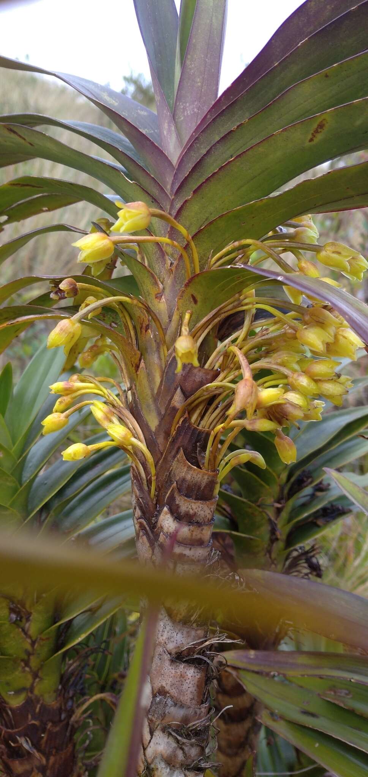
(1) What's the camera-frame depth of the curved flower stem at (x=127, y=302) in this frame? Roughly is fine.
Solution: 10 in
